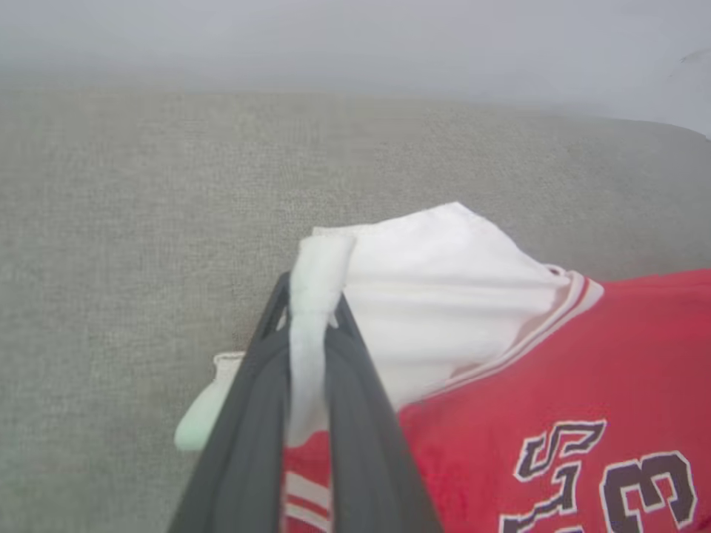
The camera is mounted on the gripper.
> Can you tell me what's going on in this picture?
A gripper with dark fingers is pinching a fold of white cloth. Next to it is a red and white garment that looks like a sports jersey, with dark, white-edged lettering. Behind them is a grey textured surface, with a pale, blurry area along the top.
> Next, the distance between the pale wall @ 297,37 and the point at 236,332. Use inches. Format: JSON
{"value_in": 15.2}
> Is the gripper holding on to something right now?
Yes, a bit of white cloth is pinched between its dark fingers.
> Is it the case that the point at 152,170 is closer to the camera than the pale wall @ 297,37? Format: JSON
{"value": true}
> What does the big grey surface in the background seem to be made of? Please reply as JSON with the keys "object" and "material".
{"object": "grey surface", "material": "woven fabric"}
